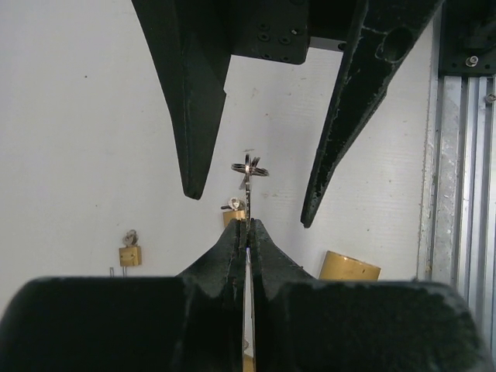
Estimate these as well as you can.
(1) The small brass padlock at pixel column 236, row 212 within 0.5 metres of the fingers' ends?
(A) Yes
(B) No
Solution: A
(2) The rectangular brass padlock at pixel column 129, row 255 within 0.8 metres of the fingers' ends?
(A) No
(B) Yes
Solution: B
